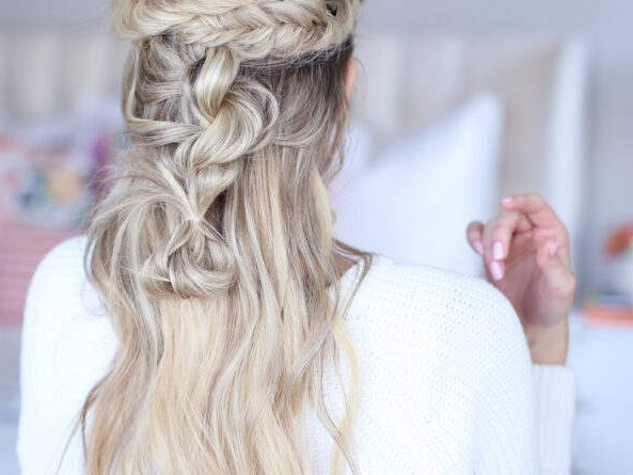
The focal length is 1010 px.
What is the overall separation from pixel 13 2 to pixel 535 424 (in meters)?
2.62

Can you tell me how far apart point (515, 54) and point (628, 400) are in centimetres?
90

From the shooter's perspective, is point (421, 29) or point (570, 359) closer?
point (570, 359)

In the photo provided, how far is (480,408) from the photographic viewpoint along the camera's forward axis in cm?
95

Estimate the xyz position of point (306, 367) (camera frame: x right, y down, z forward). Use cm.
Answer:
(-1, 12, 93)

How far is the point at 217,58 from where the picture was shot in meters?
0.91

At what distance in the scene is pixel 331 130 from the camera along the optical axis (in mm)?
997

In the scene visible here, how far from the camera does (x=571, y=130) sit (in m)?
2.56

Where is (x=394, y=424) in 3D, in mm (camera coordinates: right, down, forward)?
(71, 173, 948)

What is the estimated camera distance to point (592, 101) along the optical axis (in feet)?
8.90

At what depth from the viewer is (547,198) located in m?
2.56

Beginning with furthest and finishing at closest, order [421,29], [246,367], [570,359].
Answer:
[421,29]
[570,359]
[246,367]

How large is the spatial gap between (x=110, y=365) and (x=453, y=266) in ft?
4.72

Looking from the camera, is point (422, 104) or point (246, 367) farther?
point (422, 104)

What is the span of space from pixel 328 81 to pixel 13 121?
2.27 meters

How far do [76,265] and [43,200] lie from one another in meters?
1.57

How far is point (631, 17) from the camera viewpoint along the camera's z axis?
2.64 metres

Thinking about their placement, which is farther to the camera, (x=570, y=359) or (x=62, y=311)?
(x=570, y=359)

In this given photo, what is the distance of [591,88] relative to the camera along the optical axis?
8.87ft

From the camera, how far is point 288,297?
93 centimetres

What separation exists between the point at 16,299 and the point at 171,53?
1.67m

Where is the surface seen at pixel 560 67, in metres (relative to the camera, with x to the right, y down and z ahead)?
(0.59, -0.41, 2.53)

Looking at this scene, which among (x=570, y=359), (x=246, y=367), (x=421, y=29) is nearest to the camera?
(x=246, y=367)
